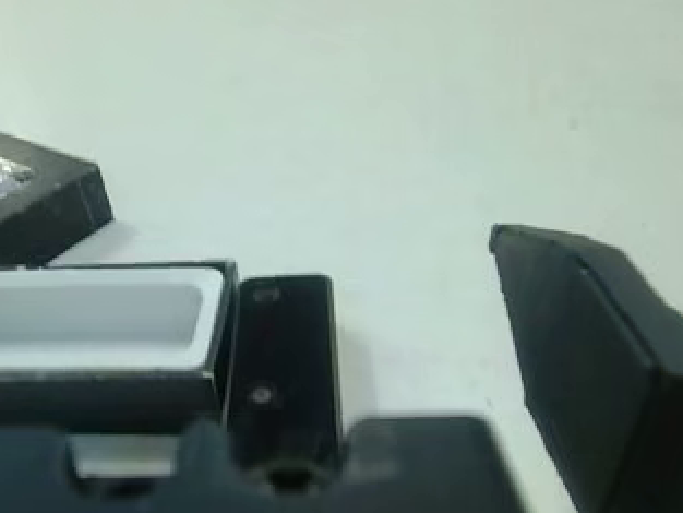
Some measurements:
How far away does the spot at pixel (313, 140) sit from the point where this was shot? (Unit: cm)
29.7
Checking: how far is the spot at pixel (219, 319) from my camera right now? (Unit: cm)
16.9
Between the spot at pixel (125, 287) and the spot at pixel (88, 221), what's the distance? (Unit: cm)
7.0
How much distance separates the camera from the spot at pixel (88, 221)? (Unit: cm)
23.8
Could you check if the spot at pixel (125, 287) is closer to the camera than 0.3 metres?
yes
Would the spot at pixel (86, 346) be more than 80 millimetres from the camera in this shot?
yes
